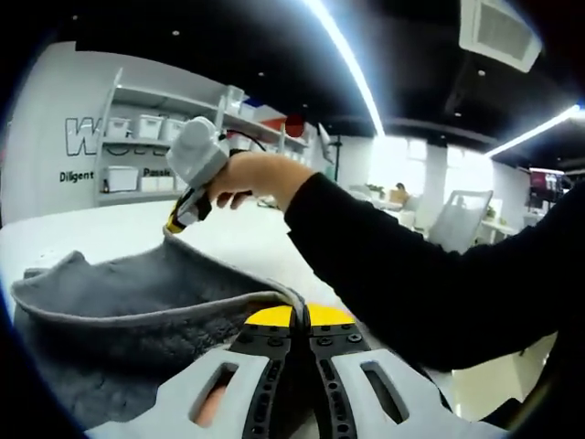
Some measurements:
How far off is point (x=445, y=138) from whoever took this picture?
12.7 feet.
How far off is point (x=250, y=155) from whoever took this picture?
0.7 feet.
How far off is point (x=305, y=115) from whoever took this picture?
15.0 feet.
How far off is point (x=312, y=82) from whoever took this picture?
9.7 feet.
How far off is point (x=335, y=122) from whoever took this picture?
15.8 feet.
